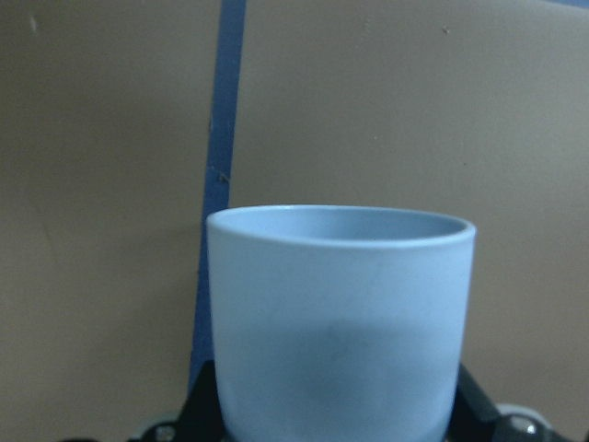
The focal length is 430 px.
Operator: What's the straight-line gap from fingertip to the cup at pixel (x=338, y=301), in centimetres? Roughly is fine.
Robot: 6
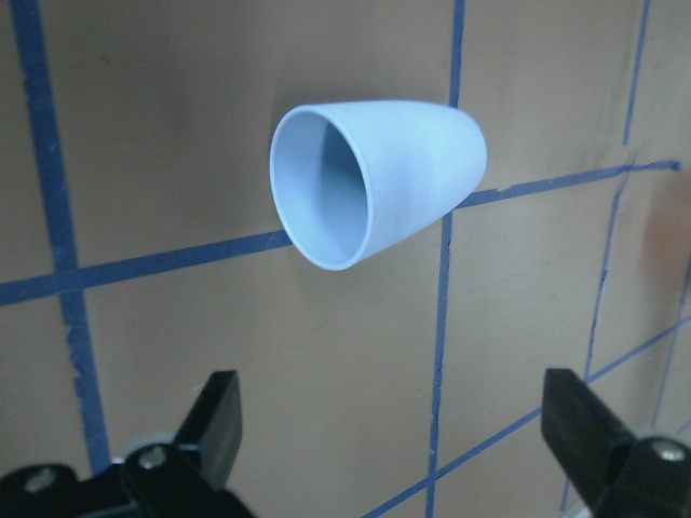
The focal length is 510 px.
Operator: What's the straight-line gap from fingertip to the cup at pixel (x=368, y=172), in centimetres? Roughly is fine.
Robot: 10
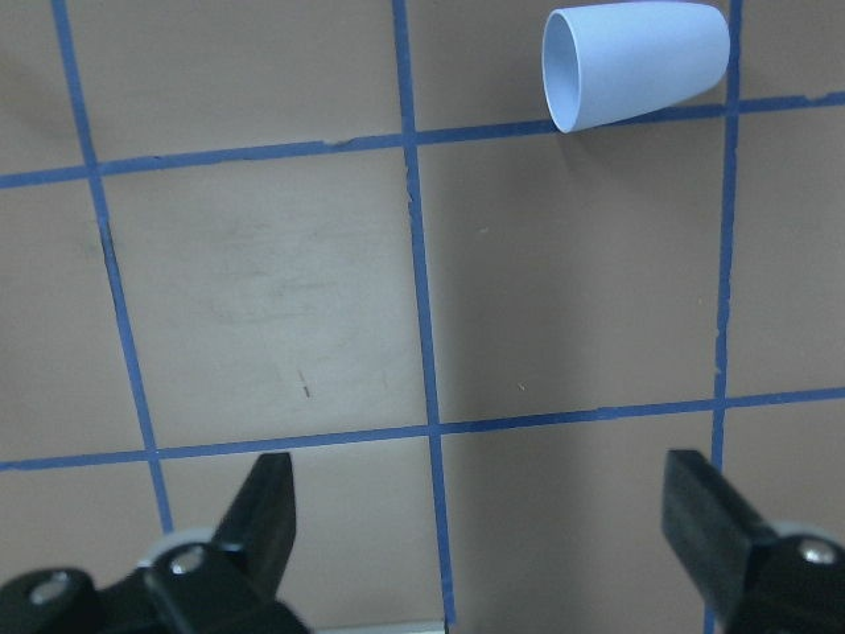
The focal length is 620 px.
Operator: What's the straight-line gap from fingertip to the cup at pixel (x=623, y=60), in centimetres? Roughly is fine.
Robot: 32
